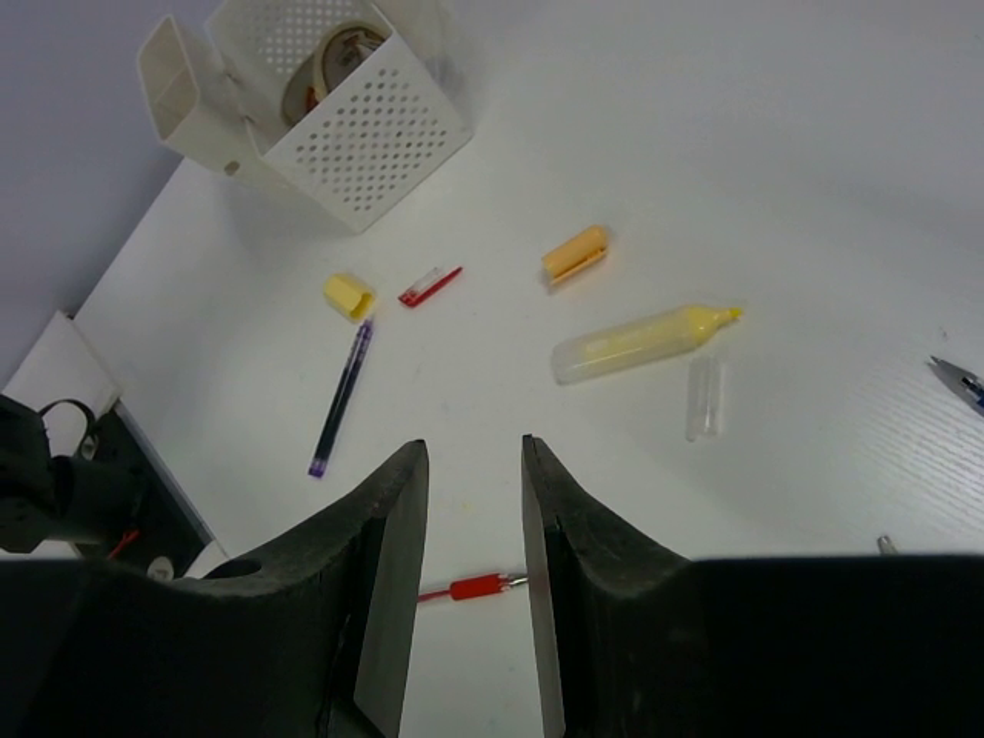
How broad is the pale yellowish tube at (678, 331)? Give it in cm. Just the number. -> 2.3
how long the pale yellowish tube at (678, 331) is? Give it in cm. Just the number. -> 10.6
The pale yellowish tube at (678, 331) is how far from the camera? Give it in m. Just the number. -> 0.320
